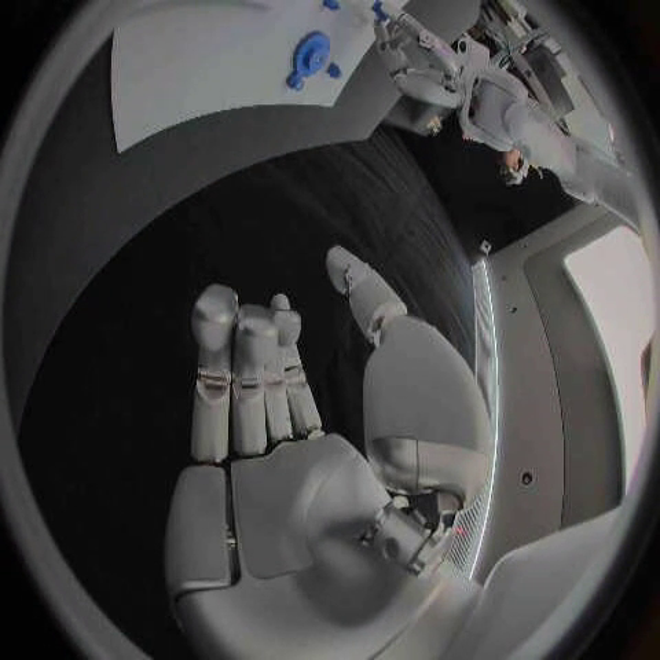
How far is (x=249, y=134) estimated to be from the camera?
0.709 feet

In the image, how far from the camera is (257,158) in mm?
286

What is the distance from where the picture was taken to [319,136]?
0.38 m

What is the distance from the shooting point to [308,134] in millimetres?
337

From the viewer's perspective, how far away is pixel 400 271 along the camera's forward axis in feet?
3.59

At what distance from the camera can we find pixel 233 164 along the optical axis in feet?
0.80

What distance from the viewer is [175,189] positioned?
0.587ft

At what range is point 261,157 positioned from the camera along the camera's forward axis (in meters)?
0.29

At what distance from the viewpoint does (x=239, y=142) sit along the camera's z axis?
0.706ft
